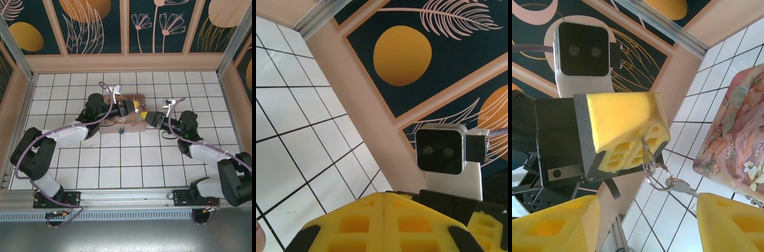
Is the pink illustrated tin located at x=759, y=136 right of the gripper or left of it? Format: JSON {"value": "right"}
